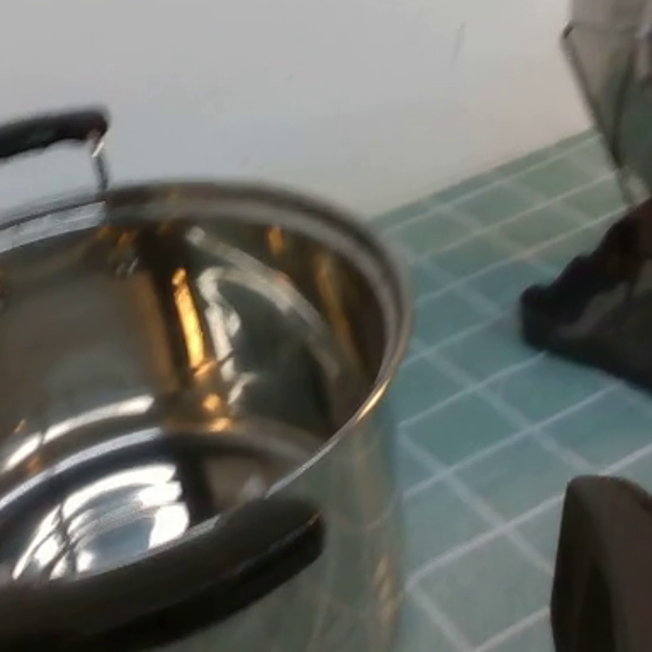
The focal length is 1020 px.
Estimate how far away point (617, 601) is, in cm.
8.6
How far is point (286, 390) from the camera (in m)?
0.461
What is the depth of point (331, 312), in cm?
41.5
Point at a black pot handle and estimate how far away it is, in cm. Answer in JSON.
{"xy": [55, 627], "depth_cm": 22.9}
